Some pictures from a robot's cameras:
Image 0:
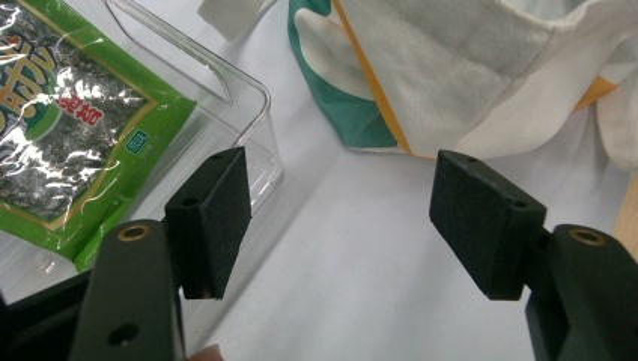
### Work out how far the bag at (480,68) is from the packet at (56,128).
Roughly 19.4 cm.

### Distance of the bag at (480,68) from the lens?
Its depth is about 10.9 cm.

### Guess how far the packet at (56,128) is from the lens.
Estimated at 16.2 cm.

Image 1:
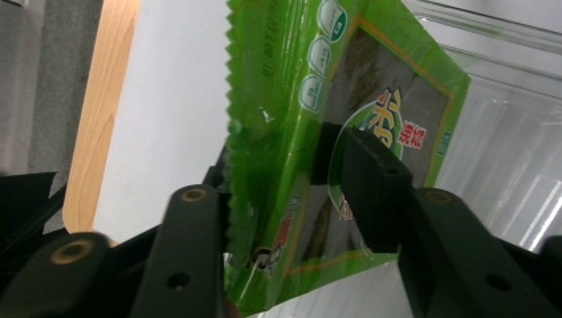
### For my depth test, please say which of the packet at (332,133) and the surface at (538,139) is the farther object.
The surface at (538,139).

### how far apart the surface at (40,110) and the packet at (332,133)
They're about 152.7 cm apart.

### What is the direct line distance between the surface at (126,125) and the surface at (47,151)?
129.8 cm or so.

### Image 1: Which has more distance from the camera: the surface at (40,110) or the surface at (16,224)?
I'd go with the surface at (40,110).

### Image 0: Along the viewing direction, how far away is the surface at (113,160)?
The depth is 17.6 cm.

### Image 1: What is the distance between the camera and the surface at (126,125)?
That's 25.0 cm.

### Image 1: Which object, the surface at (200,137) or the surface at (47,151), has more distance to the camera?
The surface at (47,151) is the more distant one.

